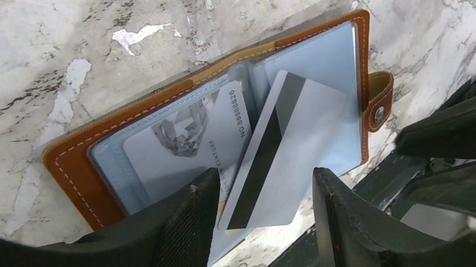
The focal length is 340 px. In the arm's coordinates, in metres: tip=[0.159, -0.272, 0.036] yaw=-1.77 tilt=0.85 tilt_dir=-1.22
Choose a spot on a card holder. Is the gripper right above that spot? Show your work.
Card holder: at (66, 155)
Going straight down, the gripper lands at: (243, 160)
Error right in the picture ≈ -0.067 m
Error up in the picture ≈ 0.028 m
Picture right, in the arm's axes = (cos(yaw), sin(yaw)) = (cos(-1.77), sin(-1.77)) = (-0.198, -0.980)
Picture up, in the arm's axes = (-sin(yaw), cos(yaw)) = (0.980, -0.198)
Move = error right × picture right + error up × picture up = -0.067 × (-0.198, -0.980) + 0.028 × (0.980, -0.198) = (0.041, 0.060) m
Goal = tip + move = (0.159, -0.272) + (0.041, 0.060) = (0.200, -0.212) m
Length of the move = √(0.041² + 0.060²) = 0.073 m
Lined up (within 0.02 m)? 0.073 ≥ 0.02, so no
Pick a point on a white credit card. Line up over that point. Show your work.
White credit card: at (302, 109)
Going straight down, the gripper lands at: (243, 160)
Error right in the picture ≈ 0.036 m
Error up in the picture ≈ 0.018 m
Picture right, in the arm's axes = (cos(yaw), sin(yaw)) = (cos(-1.77), sin(-1.77)) = (-0.198, -0.980)
Picture up, in the arm's axes = (-sin(yaw), cos(yaw)) = (0.980, -0.198)
Move = error right × picture right + error up × picture up = 0.036 × (-0.198, -0.980) + 0.018 × (0.980, -0.198) = (0.011, -0.039) m
Goal = tip + move = (0.159, -0.272) + (0.011, -0.039) = (0.170, -0.311) m
Length of the move = √(0.011² + (-0.039)²) = 0.041 m
Lined up before moving (within 0.02 m)? 0.041 ≥ 0.02, so no
